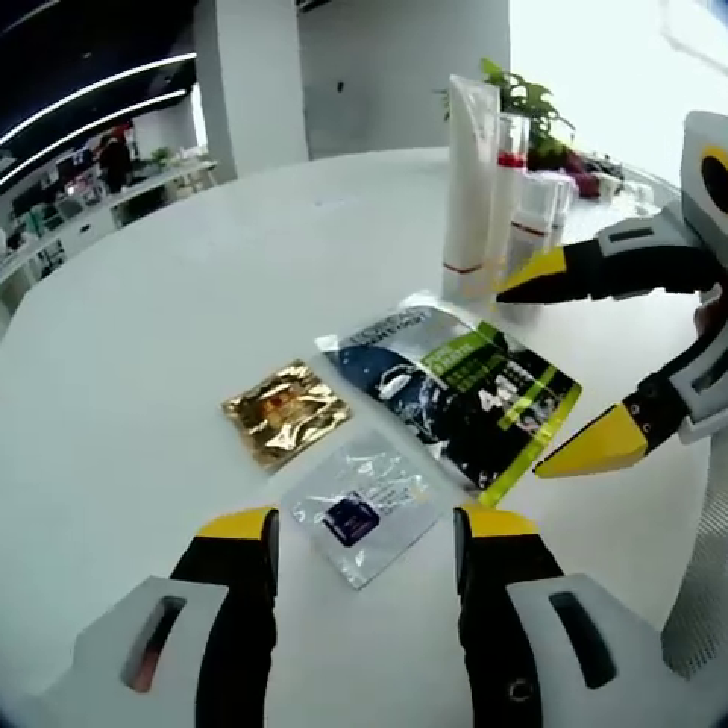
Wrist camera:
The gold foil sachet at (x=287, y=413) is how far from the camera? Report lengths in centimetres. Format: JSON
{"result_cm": 19.3}
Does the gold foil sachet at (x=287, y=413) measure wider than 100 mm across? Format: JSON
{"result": false}
